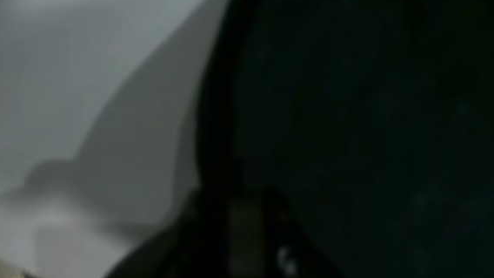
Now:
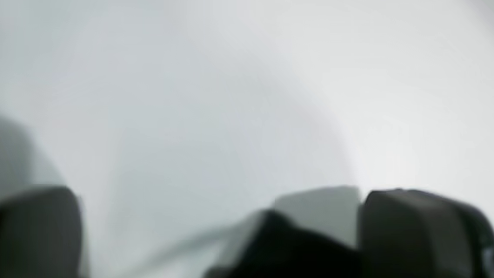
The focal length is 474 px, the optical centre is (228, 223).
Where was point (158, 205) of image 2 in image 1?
out of view
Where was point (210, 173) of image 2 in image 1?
out of view
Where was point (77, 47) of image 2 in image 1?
out of view
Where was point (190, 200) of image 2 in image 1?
out of view
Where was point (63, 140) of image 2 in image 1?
out of view
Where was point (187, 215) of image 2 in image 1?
out of view
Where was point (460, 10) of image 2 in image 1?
out of view
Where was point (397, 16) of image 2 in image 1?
out of view
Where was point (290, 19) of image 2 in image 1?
out of view
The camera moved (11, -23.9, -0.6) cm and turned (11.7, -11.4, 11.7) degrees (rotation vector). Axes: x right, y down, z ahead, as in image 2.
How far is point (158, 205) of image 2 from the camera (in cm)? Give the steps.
In image 1: out of view, so can't triangulate
Depth ≈ 11.4 cm
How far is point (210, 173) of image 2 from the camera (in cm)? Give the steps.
In image 1: out of view, so can't triangulate
Depth ≈ 11.3 cm
